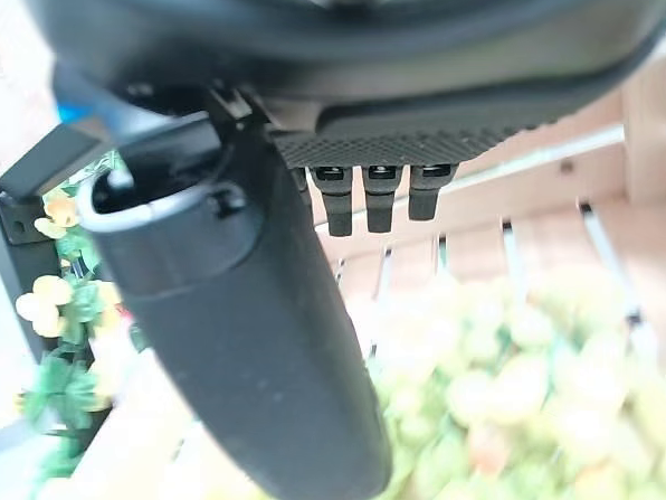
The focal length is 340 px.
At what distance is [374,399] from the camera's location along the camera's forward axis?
8.0 centimetres

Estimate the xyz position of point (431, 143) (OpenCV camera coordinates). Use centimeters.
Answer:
(2.0, -2.1, 6.8)

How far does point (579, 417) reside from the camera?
119 millimetres

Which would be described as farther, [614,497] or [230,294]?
[614,497]

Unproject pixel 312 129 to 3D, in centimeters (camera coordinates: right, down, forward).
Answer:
(-0.4, -2.1, 6.1)

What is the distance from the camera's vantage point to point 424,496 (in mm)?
127

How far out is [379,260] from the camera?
331 mm

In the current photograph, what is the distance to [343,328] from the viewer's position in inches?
2.69

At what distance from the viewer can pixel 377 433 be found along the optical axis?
3.15 inches

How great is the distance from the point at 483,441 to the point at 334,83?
0.139 metres

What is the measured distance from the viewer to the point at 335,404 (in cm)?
6.8

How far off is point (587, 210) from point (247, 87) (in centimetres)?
28.3

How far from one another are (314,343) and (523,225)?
10.33 inches

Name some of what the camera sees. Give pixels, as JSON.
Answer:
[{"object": "grapes", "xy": [511, 394]}]

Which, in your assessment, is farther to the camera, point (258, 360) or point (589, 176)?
point (589, 176)

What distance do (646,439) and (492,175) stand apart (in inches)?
7.82

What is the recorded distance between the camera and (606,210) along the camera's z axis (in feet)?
0.785
